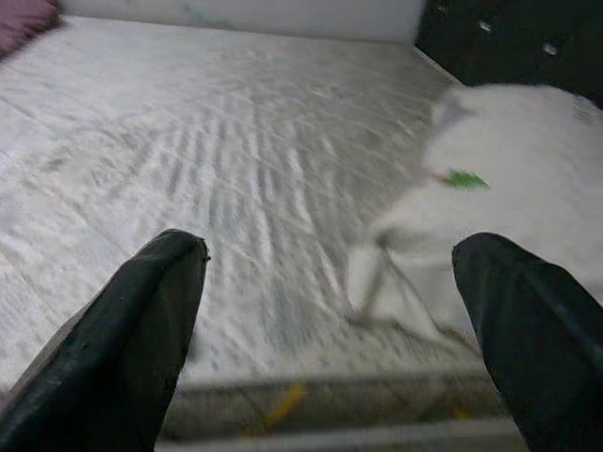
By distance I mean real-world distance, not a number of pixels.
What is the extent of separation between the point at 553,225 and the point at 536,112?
0.26m

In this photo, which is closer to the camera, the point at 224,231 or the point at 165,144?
the point at 224,231

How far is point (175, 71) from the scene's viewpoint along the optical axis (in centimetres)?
97.0

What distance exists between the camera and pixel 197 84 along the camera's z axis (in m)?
0.92

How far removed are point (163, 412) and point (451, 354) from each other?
0.39 metres

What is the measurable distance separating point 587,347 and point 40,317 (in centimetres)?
45.4

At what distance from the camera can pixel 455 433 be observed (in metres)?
0.40

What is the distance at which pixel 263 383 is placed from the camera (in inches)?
14.07

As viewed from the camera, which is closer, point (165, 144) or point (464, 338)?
point (464, 338)

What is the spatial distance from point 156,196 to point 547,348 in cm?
55.7

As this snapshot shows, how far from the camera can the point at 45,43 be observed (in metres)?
1.02

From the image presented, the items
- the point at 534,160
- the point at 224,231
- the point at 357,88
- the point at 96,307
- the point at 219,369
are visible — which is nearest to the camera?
the point at 96,307

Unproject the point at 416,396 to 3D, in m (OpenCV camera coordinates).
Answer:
(0.115, 0.172, 0.380)

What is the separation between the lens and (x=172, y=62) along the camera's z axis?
1.02 metres

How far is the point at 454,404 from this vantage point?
0.39 metres

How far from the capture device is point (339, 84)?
1037 millimetres

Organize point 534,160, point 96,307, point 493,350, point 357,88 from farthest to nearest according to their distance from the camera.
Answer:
point 357,88
point 534,160
point 493,350
point 96,307

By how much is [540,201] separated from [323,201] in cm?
29.6

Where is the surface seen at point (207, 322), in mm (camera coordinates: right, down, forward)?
(-98, 103, 400)

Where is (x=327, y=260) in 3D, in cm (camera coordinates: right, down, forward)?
(3.3, 4.7, 49.3)

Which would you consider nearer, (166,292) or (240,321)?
(166,292)

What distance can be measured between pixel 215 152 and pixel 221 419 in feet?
1.50

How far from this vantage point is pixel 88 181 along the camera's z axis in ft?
1.88
